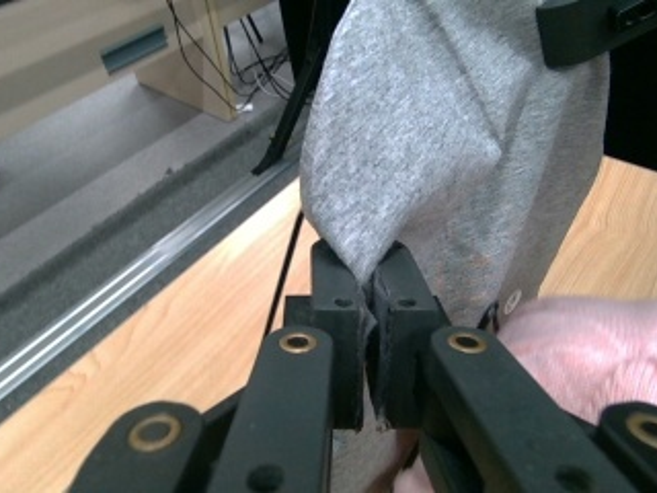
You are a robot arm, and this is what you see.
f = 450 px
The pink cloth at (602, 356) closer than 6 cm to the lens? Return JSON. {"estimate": false}
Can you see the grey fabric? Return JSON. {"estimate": true}
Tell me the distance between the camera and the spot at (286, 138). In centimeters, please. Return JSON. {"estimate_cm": 141}
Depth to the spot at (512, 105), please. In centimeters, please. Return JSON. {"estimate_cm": 14}
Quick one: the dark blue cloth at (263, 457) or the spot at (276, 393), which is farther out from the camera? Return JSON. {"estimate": null}
